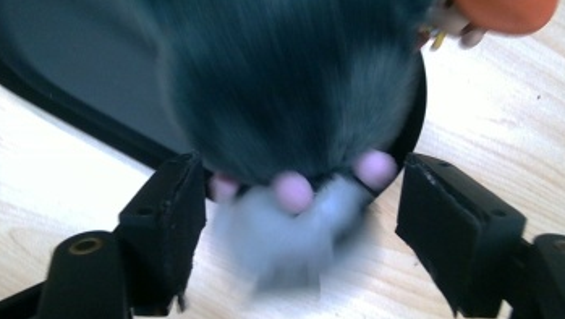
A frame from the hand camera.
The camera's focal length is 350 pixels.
- Pick the farther one: the spot at x=89, y=199 or the spot at x=468, y=267.
(A) the spot at x=468, y=267 (B) the spot at x=89, y=199
- (B) the spot at x=89, y=199
- Let me know the depth of the spot at x=539, y=109.
(A) 0.242m (B) 0.514m
- (A) 0.242m
- Seen from the camera, which is farther off, the spot at x=75, y=178 or the spot at x=551, y=250?
(A) the spot at x=75, y=178 (B) the spot at x=551, y=250
- (A) the spot at x=75, y=178
